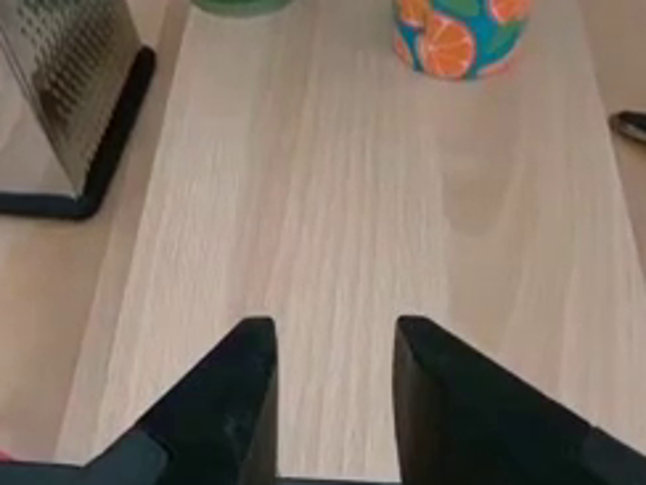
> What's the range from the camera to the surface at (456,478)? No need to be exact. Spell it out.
Eight centimetres
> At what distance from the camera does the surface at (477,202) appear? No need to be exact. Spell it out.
Thirty-six centimetres
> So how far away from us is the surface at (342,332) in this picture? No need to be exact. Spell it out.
Thirty-two centimetres
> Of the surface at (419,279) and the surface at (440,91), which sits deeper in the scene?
The surface at (440,91)
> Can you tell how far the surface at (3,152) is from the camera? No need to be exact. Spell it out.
Thirty-nine centimetres
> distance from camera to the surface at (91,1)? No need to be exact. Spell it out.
Forty-one centimetres
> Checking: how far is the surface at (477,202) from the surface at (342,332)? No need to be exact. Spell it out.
Eight centimetres
